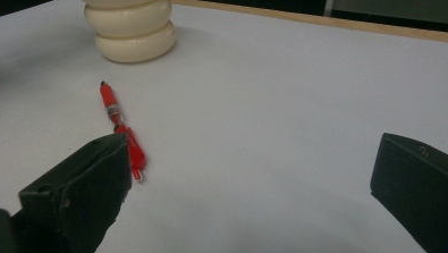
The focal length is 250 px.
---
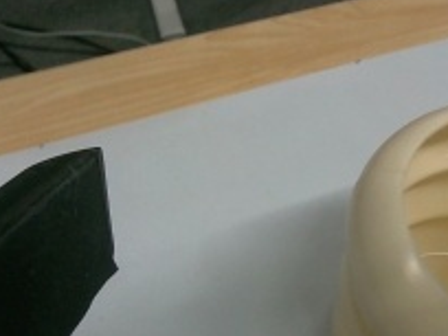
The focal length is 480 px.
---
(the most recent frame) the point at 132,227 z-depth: 24.6 cm
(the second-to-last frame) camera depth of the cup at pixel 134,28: 27.6 cm
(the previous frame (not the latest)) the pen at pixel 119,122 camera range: 21.3 cm
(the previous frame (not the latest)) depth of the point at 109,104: 23.1 cm
